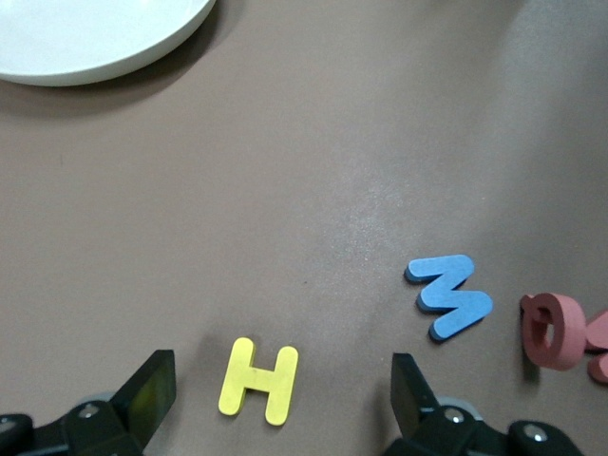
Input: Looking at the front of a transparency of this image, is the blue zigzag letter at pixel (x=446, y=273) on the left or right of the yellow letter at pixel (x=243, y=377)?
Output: Right
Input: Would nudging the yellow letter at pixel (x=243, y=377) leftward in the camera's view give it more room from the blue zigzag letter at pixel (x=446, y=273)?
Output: Yes
